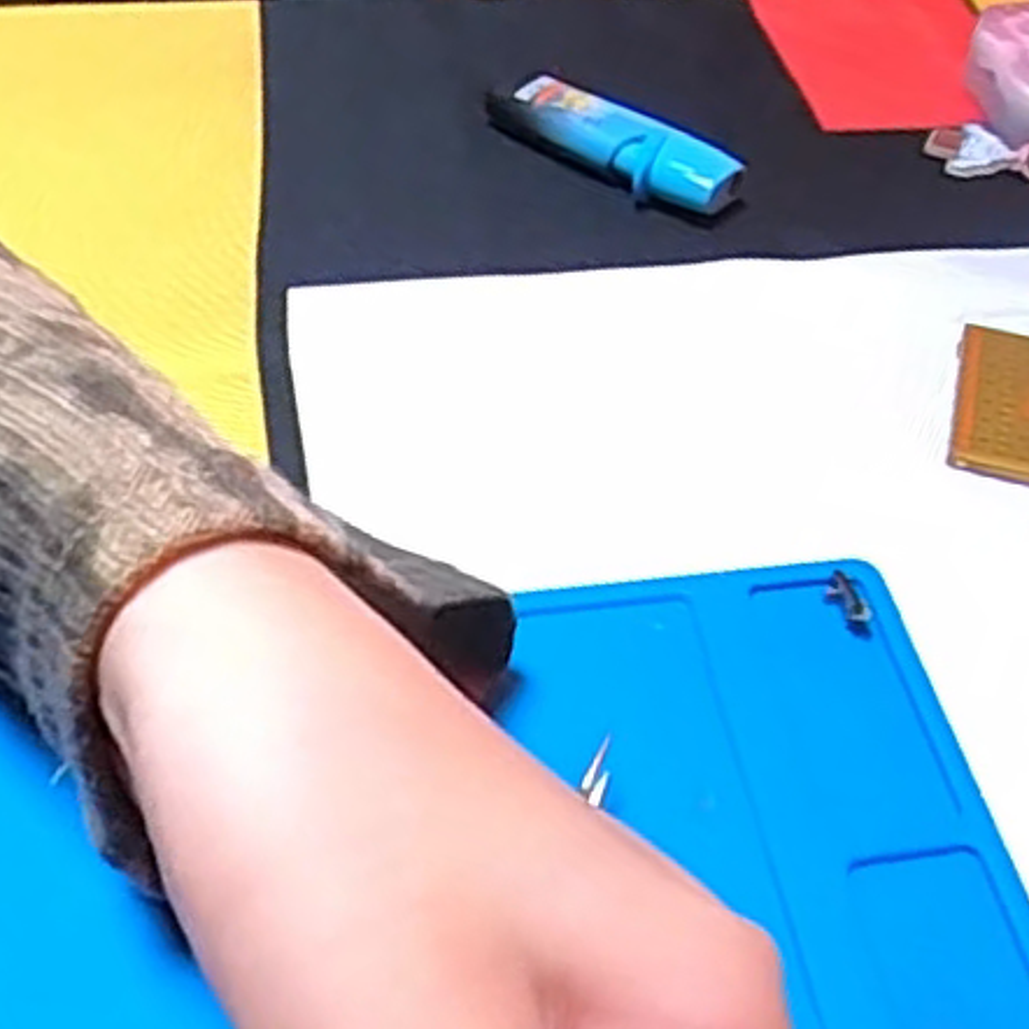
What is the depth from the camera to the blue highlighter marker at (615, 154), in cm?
38.5
